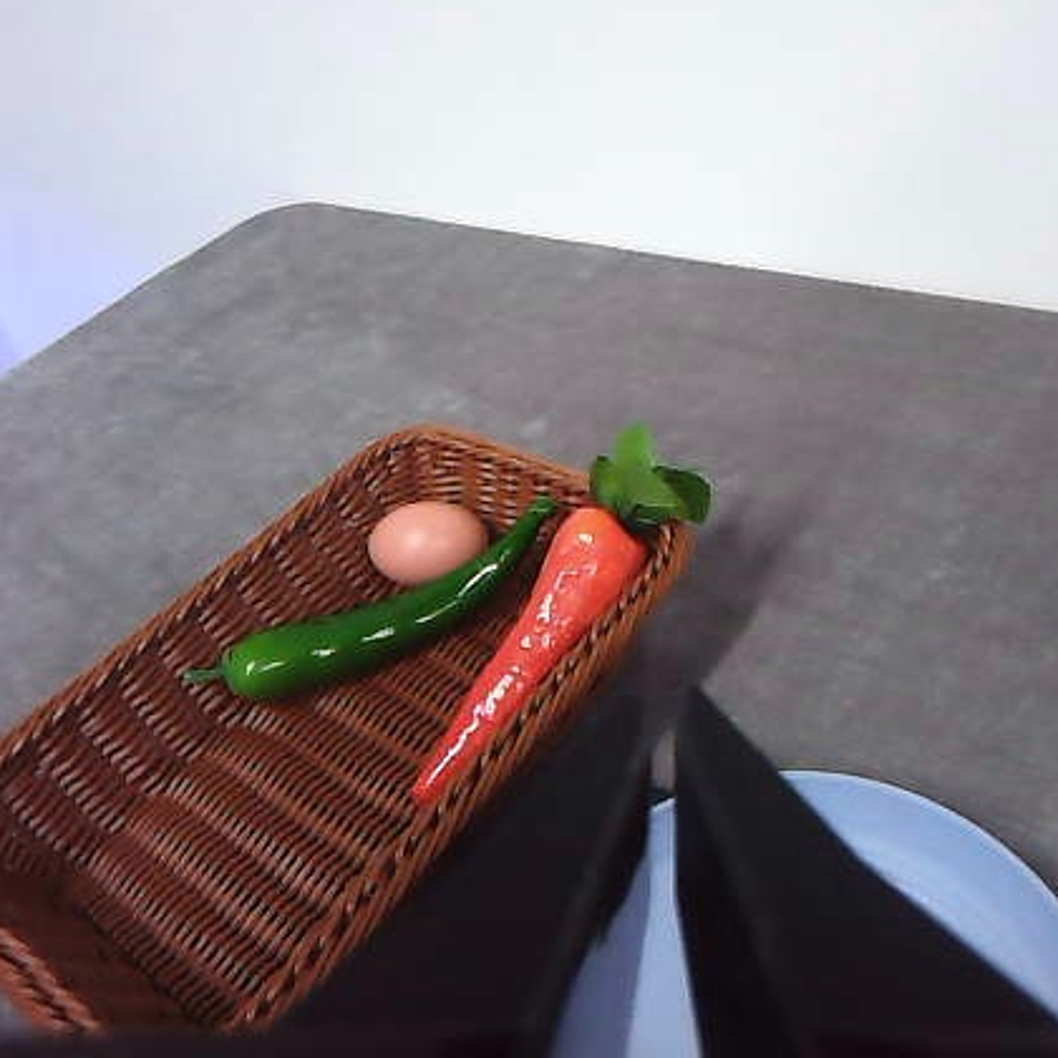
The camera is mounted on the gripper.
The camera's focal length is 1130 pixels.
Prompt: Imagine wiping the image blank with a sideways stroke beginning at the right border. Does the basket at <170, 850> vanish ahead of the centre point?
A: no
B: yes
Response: A

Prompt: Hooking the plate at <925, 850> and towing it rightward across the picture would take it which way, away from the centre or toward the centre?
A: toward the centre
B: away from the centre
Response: B

